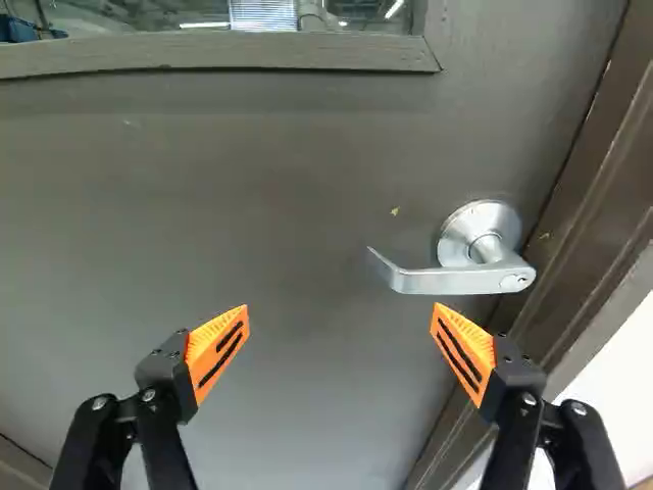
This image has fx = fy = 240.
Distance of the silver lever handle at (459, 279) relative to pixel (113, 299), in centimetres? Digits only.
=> 37.2
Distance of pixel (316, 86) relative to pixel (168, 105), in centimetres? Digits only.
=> 11.4
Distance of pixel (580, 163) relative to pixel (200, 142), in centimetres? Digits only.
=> 32.6
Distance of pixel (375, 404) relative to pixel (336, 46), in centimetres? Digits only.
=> 49.2
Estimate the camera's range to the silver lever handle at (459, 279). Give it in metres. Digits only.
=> 0.202
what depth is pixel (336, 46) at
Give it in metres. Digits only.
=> 0.164
